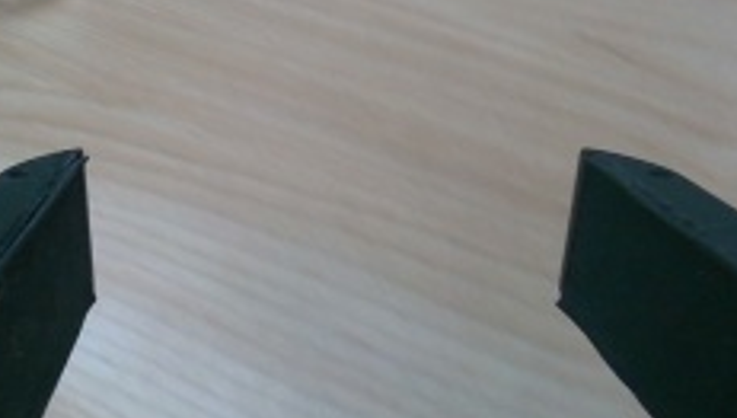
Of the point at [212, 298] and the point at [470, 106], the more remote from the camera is the point at [470, 106].
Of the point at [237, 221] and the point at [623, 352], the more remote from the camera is the point at [237, 221].
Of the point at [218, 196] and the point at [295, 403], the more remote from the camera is the point at [218, 196].
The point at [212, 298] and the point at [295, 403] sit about 4 centimetres from each other.
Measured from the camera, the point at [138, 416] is 16 centimetres away.
